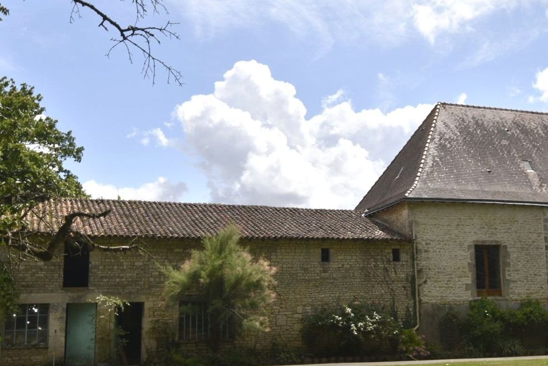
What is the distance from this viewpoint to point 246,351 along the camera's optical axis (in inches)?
719

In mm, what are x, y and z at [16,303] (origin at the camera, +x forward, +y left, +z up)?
(16837, 6107, -2880)

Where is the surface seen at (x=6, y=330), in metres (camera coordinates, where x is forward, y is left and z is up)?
(17.04, 6.40, -3.54)

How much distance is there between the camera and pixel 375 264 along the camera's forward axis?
19.8 m

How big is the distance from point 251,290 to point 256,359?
202 centimetres

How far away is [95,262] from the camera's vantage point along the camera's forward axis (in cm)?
1772

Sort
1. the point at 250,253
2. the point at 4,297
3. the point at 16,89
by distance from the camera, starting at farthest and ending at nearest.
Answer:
the point at 16,89 > the point at 250,253 > the point at 4,297

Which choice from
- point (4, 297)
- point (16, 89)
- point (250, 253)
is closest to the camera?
point (4, 297)

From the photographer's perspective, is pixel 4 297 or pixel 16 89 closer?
pixel 4 297

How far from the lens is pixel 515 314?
19845 mm

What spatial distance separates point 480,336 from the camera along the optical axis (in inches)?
764

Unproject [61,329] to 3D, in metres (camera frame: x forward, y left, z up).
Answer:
(17.31, 5.21, -3.61)

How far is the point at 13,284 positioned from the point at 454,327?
1202 centimetres

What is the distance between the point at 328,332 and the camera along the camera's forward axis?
18.5 m

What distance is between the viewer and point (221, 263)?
1697 cm

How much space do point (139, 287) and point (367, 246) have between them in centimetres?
653

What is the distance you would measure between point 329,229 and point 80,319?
7180 mm

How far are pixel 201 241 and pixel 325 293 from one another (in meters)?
3.82

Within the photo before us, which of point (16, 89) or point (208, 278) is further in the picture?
point (16, 89)

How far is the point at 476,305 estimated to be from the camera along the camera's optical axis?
19.8 metres

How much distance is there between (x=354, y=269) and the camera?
19.6 metres

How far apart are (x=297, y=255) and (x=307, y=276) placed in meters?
0.64
